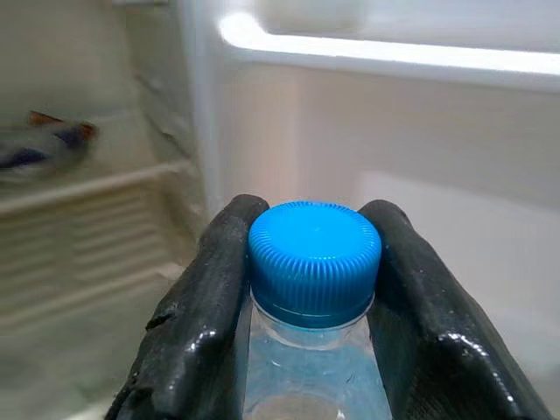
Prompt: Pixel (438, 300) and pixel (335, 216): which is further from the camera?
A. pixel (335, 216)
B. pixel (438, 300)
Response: A.

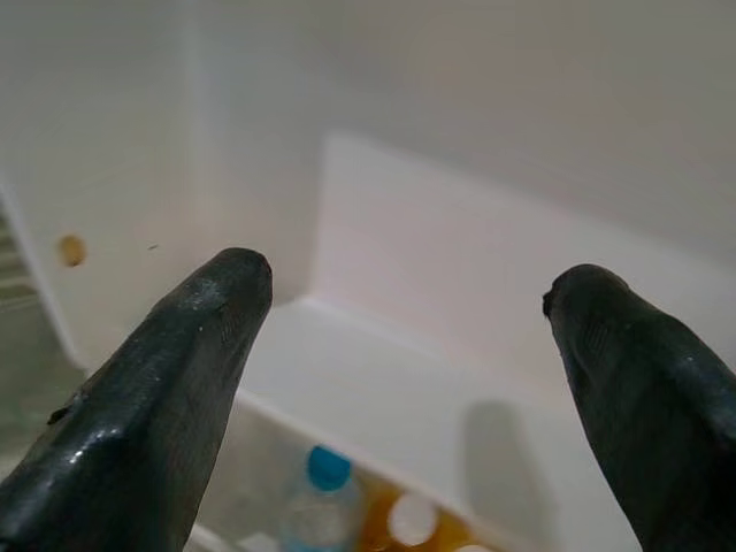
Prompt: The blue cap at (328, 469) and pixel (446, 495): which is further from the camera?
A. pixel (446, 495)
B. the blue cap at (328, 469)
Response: B.

